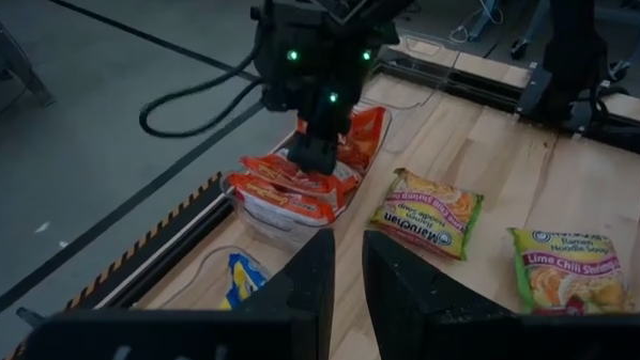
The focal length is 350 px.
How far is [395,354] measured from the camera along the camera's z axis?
0.248 feet

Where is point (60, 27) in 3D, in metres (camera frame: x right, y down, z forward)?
(-2.230, -1.314, 2.979)

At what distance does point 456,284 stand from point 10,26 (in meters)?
4.166

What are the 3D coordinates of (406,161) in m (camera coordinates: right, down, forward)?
(0.153, -0.032, 0.616)

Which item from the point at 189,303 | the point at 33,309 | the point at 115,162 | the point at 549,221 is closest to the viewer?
the point at 189,303

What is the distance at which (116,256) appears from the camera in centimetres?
145.2

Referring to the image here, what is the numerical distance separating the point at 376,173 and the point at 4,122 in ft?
8.233

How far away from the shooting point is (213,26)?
2.933 m

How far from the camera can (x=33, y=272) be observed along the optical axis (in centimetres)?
140.4

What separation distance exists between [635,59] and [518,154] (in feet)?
8.342

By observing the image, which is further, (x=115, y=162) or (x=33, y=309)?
(x=115, y=162)

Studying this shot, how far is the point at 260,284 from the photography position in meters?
0.357

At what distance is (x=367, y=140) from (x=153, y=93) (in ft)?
7.078

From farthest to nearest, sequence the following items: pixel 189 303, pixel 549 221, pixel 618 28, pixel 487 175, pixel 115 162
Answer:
pixel 618 28 → pixel 115 162 → pixel 487 175 → pixel 549 221 → pixel 189 303

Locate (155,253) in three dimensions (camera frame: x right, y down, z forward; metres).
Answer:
(-0.230, 0.104, 0.483)

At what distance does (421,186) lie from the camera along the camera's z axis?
1.687 feet

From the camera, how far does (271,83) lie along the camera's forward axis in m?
0.367

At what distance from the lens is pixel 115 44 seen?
108.45 inches

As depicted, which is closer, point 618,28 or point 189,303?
point 189,303

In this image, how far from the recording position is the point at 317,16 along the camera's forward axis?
1.050 ft

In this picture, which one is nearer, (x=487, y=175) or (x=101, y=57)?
(x=487, y=175)

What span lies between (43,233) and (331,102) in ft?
5.688

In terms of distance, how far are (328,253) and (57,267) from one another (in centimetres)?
175.9
